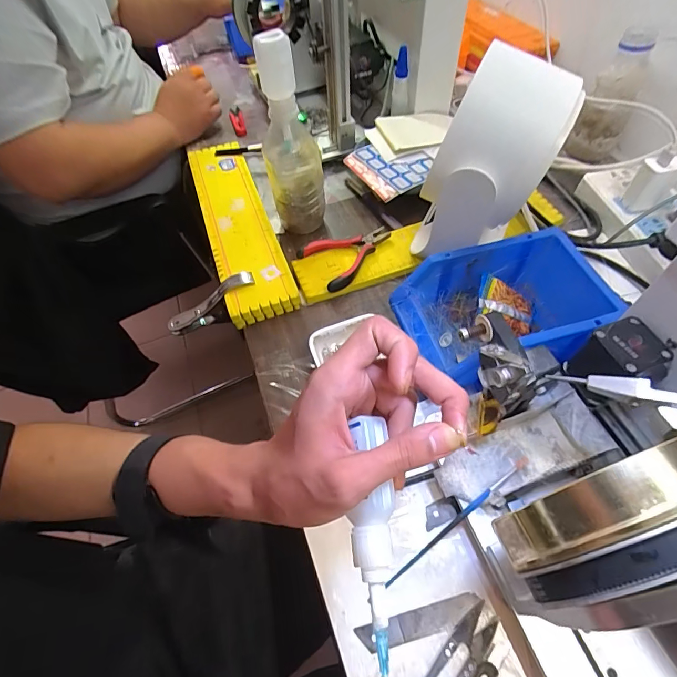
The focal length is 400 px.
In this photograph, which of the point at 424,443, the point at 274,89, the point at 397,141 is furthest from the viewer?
the point at 397,141

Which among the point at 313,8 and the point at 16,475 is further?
the point at 313,8

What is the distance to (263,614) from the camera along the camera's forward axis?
1.254 ft

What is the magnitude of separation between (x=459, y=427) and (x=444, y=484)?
0.143m

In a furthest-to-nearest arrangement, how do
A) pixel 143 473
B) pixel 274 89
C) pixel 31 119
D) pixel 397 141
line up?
pixel 397 141 → pixel 31 119 → pixel 274 89 → pixel 143 473

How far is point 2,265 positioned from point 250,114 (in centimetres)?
50.7

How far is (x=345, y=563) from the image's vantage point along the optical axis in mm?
313

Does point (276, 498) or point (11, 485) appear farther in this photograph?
point (11, 485)

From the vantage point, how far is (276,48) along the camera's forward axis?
0.363 metres

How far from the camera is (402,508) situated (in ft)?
1.107

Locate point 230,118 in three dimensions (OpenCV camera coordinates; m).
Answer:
(-0.201, -0.410, 0.738)

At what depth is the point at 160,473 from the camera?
0.817ft

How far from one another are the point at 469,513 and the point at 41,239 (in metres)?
0.775

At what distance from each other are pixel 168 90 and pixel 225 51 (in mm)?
338

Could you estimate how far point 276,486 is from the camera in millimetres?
204

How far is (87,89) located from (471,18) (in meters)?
0.626

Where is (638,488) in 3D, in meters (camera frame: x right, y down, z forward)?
(0.121, 0.061, 0.160)

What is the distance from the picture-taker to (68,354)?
73.2 centimetres

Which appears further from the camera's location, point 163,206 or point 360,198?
point 163,206

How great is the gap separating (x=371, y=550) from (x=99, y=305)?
755 millimetres

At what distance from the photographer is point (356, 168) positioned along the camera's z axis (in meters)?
0.556

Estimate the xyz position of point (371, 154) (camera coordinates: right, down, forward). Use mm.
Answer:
(46, -258, 555)

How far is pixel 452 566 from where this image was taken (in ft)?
1.025
